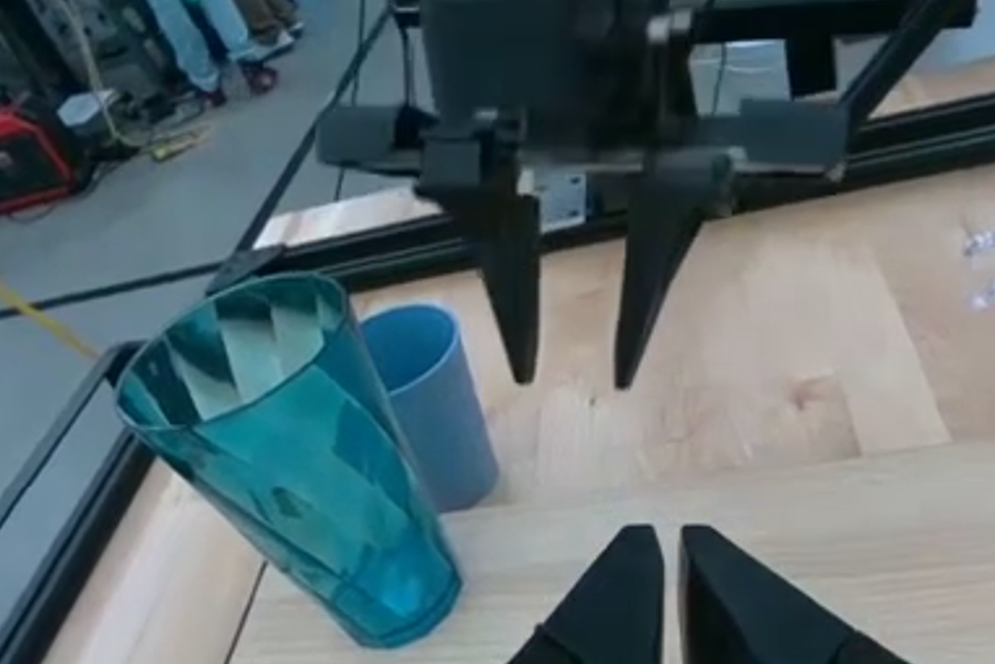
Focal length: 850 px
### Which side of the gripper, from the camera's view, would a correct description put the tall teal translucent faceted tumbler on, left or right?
left

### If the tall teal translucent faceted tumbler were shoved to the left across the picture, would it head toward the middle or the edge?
the edge

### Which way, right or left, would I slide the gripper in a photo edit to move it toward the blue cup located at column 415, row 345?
left

